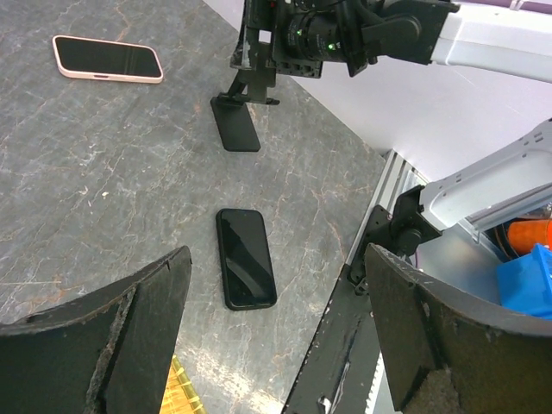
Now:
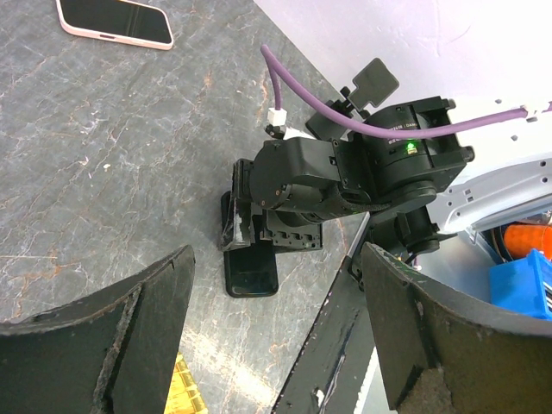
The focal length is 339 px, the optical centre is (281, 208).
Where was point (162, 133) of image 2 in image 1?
[156, 159]
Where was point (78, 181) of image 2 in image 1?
[79, 209]
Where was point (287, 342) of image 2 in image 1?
[290, 352]
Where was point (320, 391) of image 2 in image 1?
[326, 399]
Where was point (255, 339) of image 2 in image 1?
[257, 350]
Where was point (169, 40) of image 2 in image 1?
[159, 74]
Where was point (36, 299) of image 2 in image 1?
hidden
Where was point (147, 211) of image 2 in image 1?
[145, 233]
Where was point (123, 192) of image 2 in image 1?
[122, 217]
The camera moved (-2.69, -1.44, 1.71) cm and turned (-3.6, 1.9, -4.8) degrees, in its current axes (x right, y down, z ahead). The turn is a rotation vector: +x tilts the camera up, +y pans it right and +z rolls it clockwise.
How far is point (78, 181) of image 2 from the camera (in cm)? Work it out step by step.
Same point in image 1: (79, 209)
Lens distortion: small
Corrected for the turn = (79, 209) rotated by (3.6, -1.9, 4.8) degrees = (64, 170)
Disparity in x = 64 − 78 = -14 px
Pixels from centre = 64 − 281 = -217 px
Depth = (focal length × move right − pixels from centre × move ahead) ÷ disparity = (339 × (-2.69) − (-217) × 1.71) ÷ (-14) = (-911.91 − (-371.07)) ÷ (-14) = -540.84 ÷ (-14) = 38.6 cm
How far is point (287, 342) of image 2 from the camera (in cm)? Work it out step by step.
Same point in image 1: (290, 352)
Lens distortion: small
Corrected for the turn = (290, 352) rotated by (3.6, -1.9, 4.8) degrees = (268, 327)
Disparity in x = 268 − 287 = -19 px
Pixels from centre = 268 − 281 = -13 px
Depth = (focal length × move right − pixels from centre × move ahead) ÷ disparity = (339 × (-2.69) − (-13) × 1.71) ÷ (-19) = (-911.91 − (-22.23)) ÷ (-19) = -889.68 ÷ (-19) = 46.8 cm
